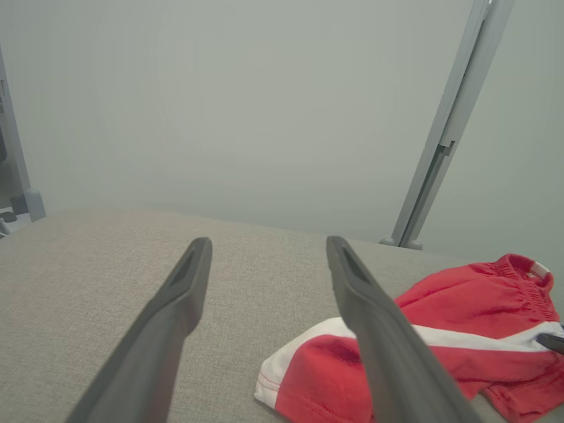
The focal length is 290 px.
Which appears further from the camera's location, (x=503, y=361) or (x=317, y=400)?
(x=503, y=361)

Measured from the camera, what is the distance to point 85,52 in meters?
0.64

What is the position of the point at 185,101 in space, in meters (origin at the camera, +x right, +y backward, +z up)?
(-0.224, -0.672, 0.254)

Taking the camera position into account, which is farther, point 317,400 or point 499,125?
point 499,125

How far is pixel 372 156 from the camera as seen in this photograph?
2.285 feet

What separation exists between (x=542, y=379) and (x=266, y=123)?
0.62m

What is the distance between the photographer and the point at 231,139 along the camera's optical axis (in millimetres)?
696

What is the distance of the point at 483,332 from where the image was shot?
0.24m

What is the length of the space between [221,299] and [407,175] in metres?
0.59

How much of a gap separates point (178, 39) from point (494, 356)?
2.452 feet

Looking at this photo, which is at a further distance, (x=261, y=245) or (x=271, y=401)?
(x=261, y=245)

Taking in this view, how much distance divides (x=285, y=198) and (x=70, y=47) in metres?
0.61

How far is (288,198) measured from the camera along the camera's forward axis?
739 mm

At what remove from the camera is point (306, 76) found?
64.5cm

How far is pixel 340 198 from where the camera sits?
0.73m

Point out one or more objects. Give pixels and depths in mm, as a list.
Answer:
- shorts (462,299): 261 mm

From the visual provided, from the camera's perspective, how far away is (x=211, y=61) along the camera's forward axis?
0.64 m

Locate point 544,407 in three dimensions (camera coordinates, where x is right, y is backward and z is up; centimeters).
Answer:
(20.4, -20.9, -15.1)
